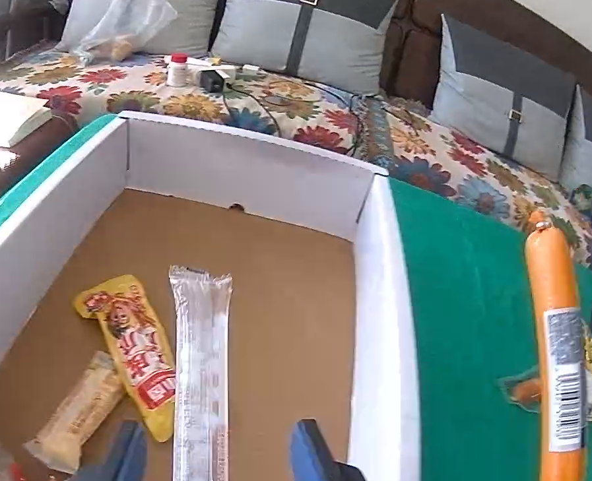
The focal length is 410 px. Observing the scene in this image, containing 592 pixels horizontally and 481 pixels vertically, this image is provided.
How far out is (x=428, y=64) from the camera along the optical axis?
134.5cm

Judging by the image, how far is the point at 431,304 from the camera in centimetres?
46.2

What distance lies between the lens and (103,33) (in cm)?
112.2

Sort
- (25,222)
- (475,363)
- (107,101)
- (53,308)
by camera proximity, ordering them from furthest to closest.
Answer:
(107,101), (475,363), (53,308), (25,222)

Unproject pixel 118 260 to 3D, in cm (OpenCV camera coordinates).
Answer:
(-17.8, 1.7, 38.4)

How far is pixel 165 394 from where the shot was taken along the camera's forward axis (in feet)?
0.896

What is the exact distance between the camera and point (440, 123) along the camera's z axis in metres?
1.313

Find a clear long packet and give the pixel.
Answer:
(201,448)

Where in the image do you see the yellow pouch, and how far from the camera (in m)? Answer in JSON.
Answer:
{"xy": [138, 355], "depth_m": 0.290}

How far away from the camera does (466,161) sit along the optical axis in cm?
110.6

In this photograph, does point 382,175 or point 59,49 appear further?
point 59,49

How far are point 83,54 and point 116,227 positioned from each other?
1001 mm

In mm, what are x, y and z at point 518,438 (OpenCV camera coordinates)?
(246, 187, 347)

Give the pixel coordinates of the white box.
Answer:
(376, 283)

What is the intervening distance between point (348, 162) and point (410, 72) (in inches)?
44.96

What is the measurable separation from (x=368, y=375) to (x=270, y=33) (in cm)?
119.7

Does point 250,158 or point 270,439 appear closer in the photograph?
point 270,439

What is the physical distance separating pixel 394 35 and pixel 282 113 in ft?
2.248

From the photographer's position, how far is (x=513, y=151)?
1283mm

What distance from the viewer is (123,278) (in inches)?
13.90
